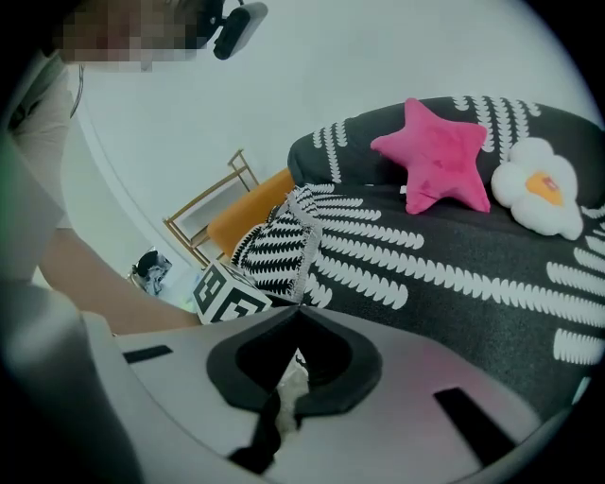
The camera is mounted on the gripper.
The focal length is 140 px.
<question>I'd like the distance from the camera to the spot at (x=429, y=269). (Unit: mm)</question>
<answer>about 193mm</answer>
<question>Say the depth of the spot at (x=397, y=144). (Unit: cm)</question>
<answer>about 29.4cm</answer>
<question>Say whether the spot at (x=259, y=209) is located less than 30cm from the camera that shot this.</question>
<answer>no</answer>
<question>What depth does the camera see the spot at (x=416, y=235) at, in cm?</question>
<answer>about 25.1cm</answer>
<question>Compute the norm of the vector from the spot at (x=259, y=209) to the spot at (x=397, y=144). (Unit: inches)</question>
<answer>about 22.0in</answer>
